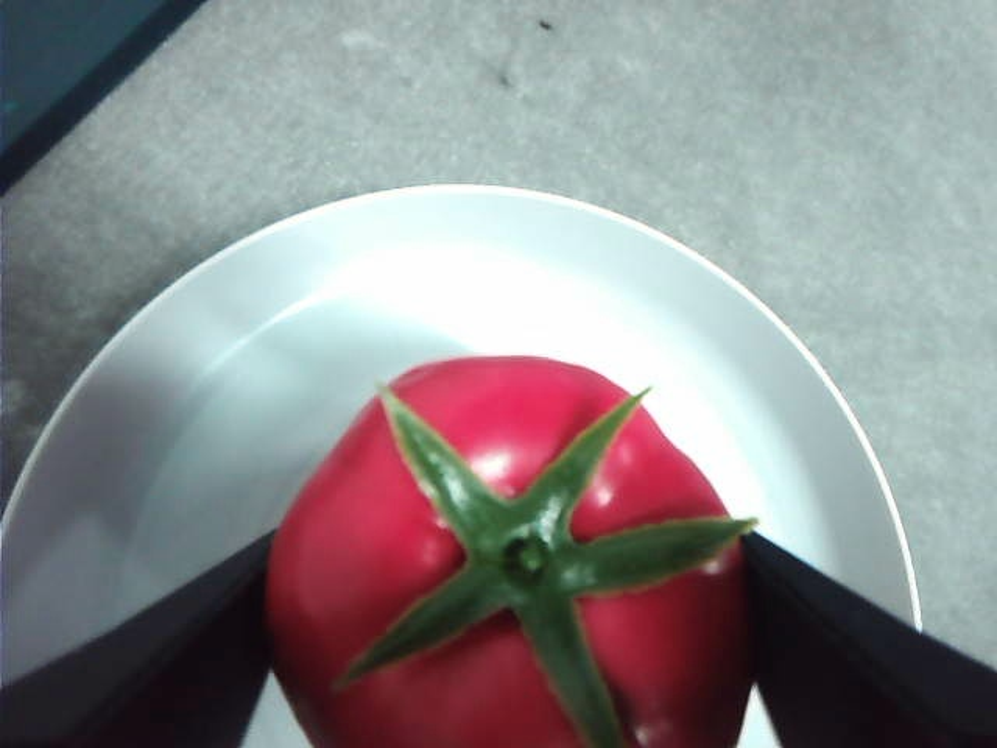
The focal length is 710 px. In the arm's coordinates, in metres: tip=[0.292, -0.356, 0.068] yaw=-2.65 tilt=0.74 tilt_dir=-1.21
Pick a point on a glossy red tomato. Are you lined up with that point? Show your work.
Glossy red tomato: at (362, 546)
Going straight down, the gripper lands at: (516, 544)
Gap right in the image ≈ -0.023 m
Gap up in the image ≈ -0.005 m
Image right, in the arm's axes = (cos(yaw), sin(yaw)) = (cos(-2.65), sin(-2.65)) = (-0.882, -0.472)
Image up, in the arm's axes = (-sin(yaw), cos(yaw)) = (0.472, -0.882)
Move = gap right × image right + gap up × image up = -0.023 × (-0.882, -0.472) + (-0.005) × (0.472, -0.882) = (0.018, 0.015) m
Goal = tip + move = (0.292, -0.356) + (0.018, 0.015) = (0.310, -0.341) m
Length of the move = √(0.018² + 0.015²) = 0.023 m
Lined up (within 0.02 m)? 0.023 ≥ 0.02, so no
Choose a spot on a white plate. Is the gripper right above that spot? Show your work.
White plate: at (178, 451)
Going straight down, the gripper lands at: (516, 544)
Gap right in the image ≈ -0.069 m
Gap up in the image ≈ 0.023 m
Image right, in the arm's axes = (cos(yaw), sin(yaw)) = (cos(-2.65), sin(-2.65)) = (-0.882, -0.472)
Image up, in the arm's axes = (-sin(yaw), cos(yaw)) = (0.472, -0.882)
Move = gap right × image right + gap up × image up = -0.069 × (-0.882, -0.472) + 0.023 × (0.472, -0.882) = (0.072, 0.012) m
Goal = tip + move = (0.292, -0.356) + (0.072, 0.012) = (0.364, -0.344) m
Length of the move = √(0.072² + 0.012²) = 0.073 m
Lined up (within 0.02 m)? 0.073 ≥ 0.02, so no
